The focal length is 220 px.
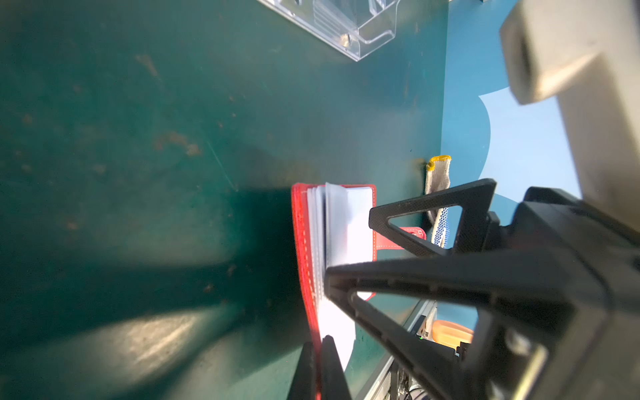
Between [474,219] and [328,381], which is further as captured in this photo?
[474,219]

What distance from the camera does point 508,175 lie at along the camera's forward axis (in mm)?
520

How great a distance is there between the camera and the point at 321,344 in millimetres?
86

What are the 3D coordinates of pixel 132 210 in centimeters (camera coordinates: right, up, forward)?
(-5.8, 0.1, 7.0)

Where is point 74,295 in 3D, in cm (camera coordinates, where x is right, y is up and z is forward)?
(-6.6, -2.1, 6.1)

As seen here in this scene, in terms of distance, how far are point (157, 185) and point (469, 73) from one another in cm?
69.1

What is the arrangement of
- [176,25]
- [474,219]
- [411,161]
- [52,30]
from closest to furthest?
[52,30], [176,25], [474,219], [411,161]

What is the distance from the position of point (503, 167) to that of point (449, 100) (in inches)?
7.72

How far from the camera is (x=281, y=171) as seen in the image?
0.12 meters

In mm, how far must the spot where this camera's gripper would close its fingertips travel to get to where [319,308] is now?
12

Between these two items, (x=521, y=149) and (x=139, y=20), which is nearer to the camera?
(x=139, y=20)

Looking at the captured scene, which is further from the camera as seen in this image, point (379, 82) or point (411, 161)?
point (411, 161)

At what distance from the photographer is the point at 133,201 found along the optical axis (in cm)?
7.0

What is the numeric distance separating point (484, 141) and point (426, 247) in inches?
21.02

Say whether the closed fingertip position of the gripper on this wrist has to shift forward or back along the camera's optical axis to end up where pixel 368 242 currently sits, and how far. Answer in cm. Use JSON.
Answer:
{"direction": "forward", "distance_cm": 7.8}

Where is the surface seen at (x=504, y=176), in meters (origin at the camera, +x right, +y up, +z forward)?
(0.441, 0.080, 0.524)

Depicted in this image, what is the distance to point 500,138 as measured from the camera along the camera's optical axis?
0.52 metres

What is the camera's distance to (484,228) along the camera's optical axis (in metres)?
0.14

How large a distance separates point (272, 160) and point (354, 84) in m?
0.11

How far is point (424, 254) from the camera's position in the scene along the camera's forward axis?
0.509 feet

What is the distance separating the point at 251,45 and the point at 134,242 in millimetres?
89

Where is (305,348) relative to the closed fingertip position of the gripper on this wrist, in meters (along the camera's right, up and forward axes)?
(-0.004, 0.003, -0.011)

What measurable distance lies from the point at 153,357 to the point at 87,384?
0.02 m

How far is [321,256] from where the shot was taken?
0.345 feet

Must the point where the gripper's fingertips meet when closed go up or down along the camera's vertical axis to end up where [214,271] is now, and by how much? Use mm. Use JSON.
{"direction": "up", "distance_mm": 27}

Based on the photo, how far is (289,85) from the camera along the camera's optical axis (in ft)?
0.40

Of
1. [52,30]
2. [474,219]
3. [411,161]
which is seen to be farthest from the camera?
[411,161]
